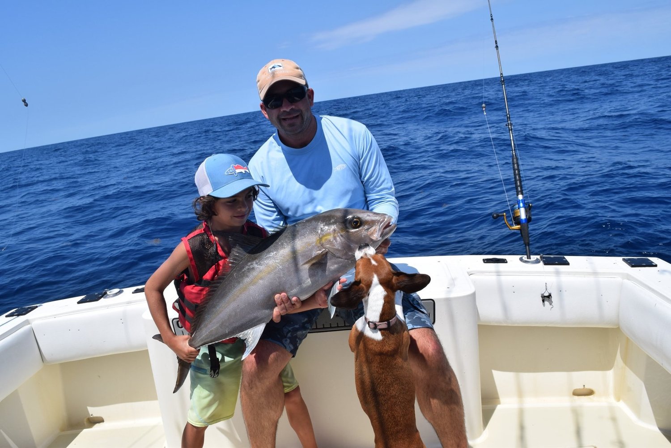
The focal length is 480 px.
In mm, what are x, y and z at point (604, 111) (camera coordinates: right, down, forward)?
(12421, -5202, 22266)

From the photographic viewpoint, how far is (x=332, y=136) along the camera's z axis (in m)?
3.50

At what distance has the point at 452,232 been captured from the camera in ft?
31.1

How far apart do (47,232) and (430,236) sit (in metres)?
11.7

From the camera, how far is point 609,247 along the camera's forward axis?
26.3 feet

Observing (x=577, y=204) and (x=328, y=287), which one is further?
(x=577, y=204)

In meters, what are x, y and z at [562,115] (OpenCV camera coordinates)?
(10.79, -5.15, 22.94)

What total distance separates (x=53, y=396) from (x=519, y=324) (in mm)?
3867

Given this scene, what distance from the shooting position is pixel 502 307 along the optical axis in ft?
11.6

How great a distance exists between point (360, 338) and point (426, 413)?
682 millimetres

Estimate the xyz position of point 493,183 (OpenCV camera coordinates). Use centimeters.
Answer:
(432, -112, 1318)

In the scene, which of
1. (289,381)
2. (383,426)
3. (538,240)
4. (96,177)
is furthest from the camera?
(96,177)

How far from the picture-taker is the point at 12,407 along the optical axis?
3.74 metres

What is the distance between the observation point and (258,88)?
11.0ft

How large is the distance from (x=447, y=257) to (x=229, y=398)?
197 cm

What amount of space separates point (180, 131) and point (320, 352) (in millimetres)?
64374

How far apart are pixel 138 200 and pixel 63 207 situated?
10.9ft

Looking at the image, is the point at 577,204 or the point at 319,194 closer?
the point at 319,194

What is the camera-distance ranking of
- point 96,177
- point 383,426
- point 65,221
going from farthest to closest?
1. point 96,177
2. point 65,221
3. point 383,426

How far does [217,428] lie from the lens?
357cm

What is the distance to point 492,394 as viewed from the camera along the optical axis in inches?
154

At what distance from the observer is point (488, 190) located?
488 inches

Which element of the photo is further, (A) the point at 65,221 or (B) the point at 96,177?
(B) the point at 96,177
